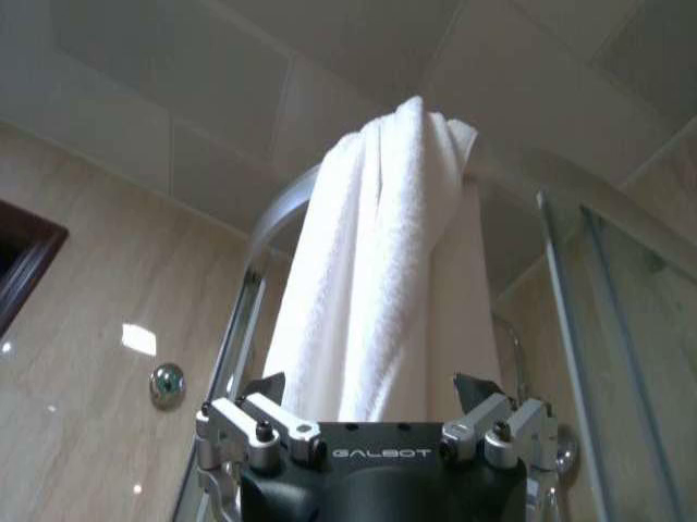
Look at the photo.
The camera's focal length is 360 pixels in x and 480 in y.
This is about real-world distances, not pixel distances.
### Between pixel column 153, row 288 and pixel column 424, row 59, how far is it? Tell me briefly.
approx 97.0 centimetres

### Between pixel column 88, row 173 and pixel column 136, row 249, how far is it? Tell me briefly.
approx 27.3 centimetres

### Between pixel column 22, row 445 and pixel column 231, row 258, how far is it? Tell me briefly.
approx 66.0 centimetres

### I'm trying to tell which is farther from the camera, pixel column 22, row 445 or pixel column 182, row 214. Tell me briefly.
Pixel column 182, row 214 is further.

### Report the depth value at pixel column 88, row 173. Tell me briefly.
120.8 centimetres or so.

